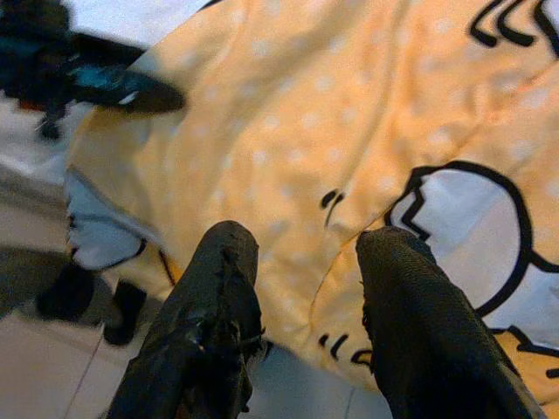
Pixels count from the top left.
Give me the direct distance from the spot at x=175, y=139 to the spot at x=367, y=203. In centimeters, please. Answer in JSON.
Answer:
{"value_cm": 15.3}
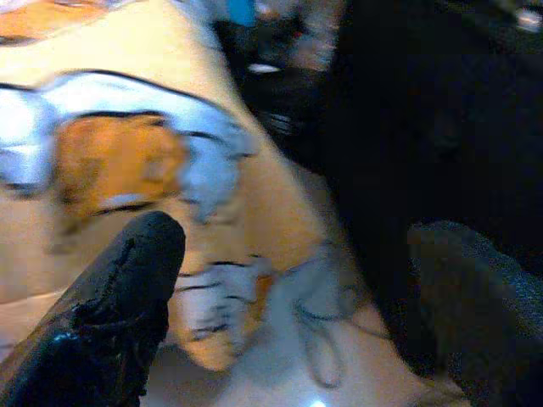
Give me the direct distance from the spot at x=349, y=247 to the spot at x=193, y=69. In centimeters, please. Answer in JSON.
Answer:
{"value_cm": 66.7}
